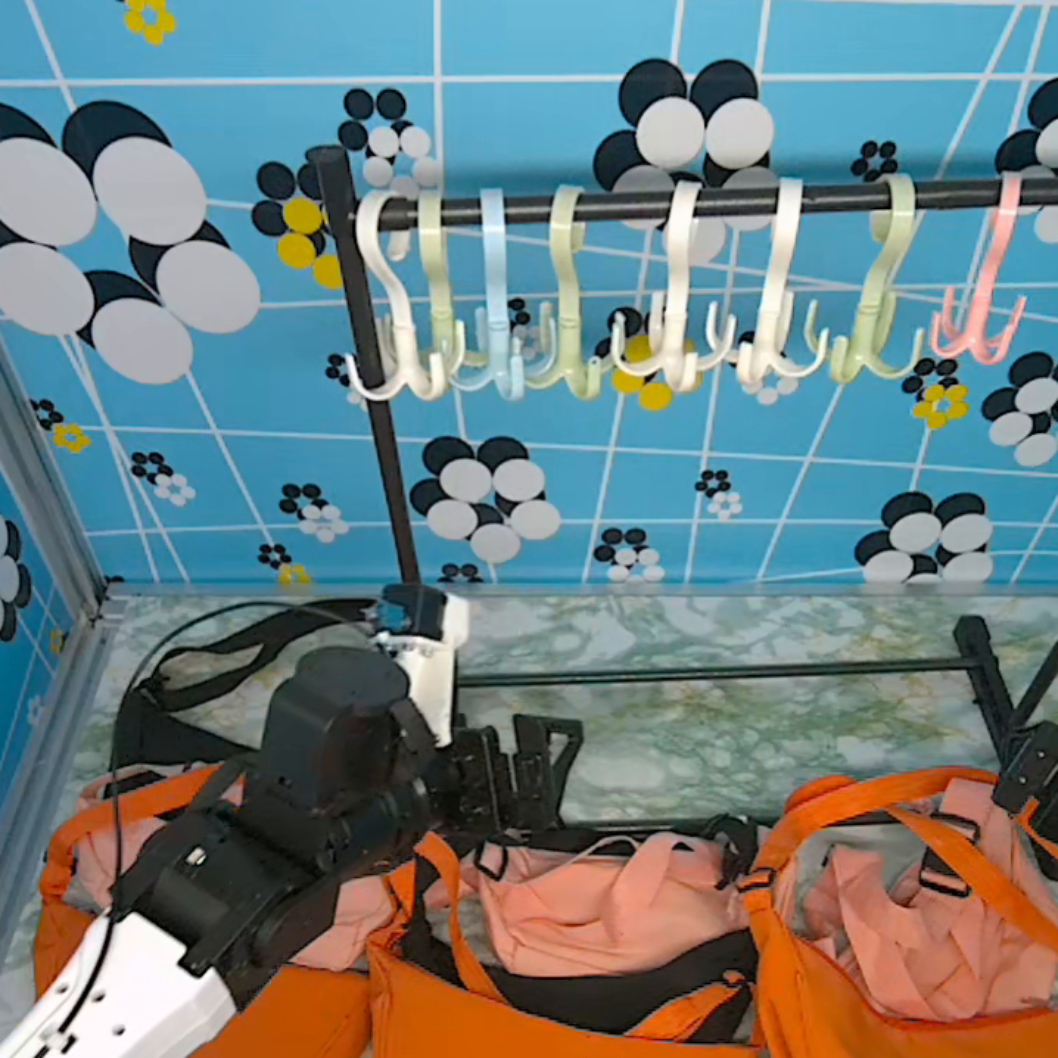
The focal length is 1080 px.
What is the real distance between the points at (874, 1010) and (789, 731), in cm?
32.2
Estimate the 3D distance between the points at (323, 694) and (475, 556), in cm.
74.9
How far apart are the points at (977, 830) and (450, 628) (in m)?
0.517
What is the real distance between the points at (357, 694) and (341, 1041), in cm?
45.9
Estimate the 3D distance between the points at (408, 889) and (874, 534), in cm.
68.0
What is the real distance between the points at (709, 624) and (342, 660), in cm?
71.5
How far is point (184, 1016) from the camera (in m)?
0.468
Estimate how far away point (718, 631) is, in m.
1.194
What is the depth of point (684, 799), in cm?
105.8
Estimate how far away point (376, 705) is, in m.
0.519
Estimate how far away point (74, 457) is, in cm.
113.6
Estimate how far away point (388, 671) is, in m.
0.550
